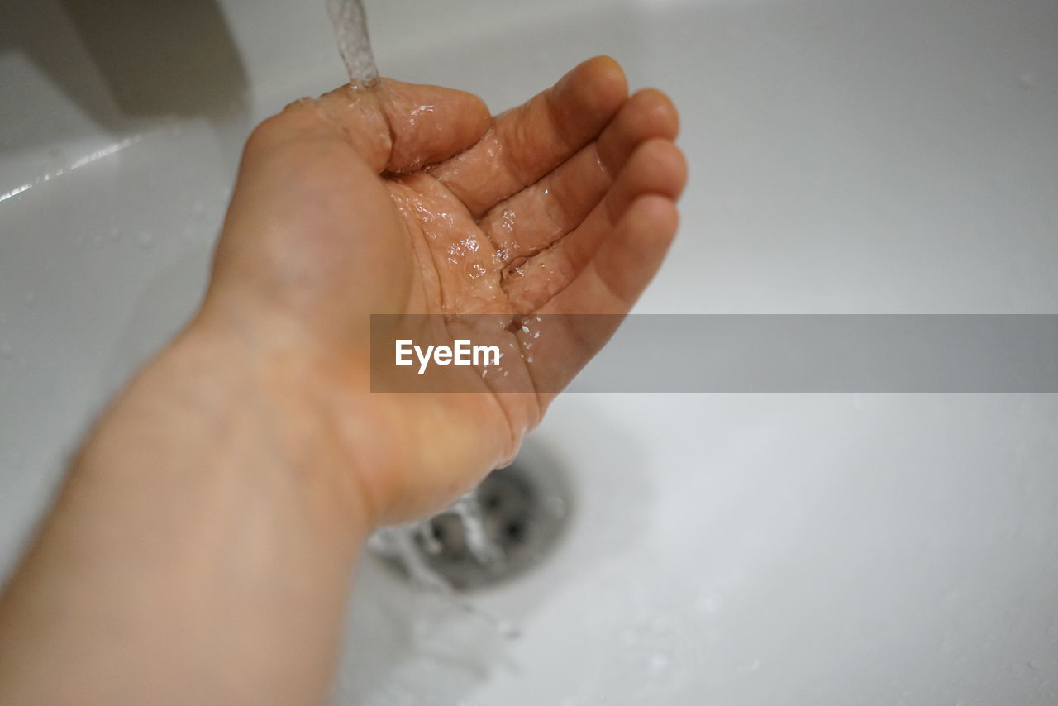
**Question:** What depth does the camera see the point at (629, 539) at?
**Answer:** 354 mm.

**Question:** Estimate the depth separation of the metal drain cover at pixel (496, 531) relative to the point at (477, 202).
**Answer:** 63 mm.

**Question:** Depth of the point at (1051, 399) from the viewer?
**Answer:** 327 mm.

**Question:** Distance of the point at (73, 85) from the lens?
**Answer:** 308 mm.

